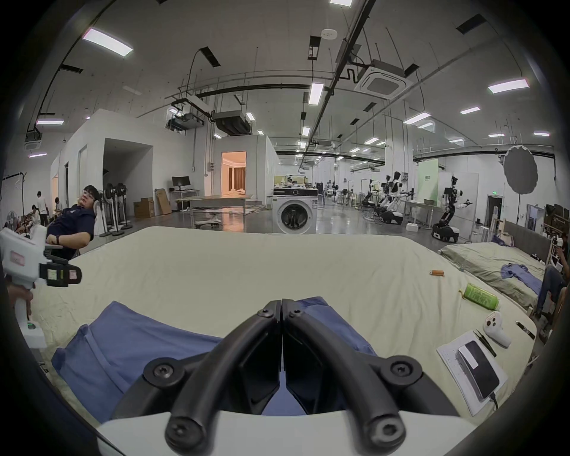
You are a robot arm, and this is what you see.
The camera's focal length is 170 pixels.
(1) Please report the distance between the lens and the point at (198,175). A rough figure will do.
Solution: 6.1 metres
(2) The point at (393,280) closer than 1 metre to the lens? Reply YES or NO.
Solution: YES
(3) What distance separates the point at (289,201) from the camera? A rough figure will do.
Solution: 2.2 metres
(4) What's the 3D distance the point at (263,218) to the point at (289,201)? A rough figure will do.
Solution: 2.7 metres
